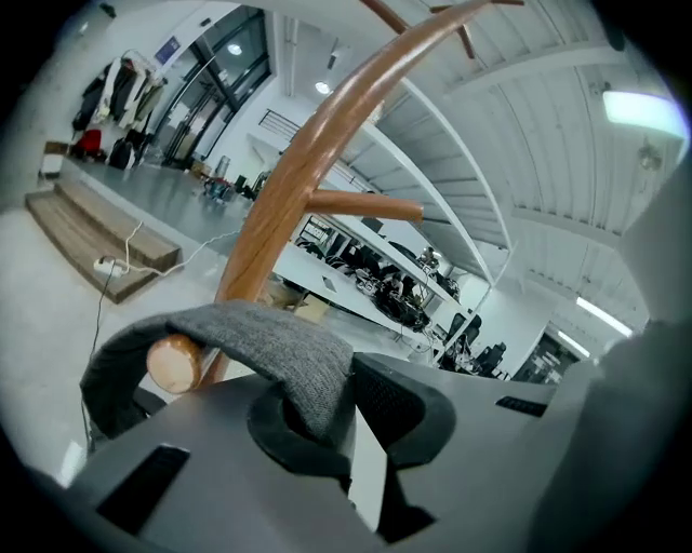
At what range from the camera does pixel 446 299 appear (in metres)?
1.125

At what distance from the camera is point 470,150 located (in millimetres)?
1384

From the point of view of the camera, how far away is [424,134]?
808 millimetres

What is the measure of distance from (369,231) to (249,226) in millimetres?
716

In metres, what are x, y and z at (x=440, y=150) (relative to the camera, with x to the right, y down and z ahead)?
(0.652, -0.855, 0.856)

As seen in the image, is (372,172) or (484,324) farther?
(484,324)

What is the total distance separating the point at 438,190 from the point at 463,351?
1913 mm

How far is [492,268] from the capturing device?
382.4 centimetres

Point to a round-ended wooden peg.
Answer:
[172,363]

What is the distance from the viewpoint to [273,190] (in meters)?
0.086

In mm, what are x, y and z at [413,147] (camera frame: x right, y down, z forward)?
(521, -978, 998)

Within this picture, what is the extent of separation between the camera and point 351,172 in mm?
1122

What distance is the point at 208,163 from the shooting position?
348.5 cm

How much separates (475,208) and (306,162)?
1672mm

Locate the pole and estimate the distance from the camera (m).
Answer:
(302, 163), 0.083 m

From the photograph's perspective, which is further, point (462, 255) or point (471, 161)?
point (462, 255)

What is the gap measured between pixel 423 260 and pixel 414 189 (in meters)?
0.484

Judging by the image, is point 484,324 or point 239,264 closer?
point 239,264

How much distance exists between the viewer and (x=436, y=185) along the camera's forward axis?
1.267 meters
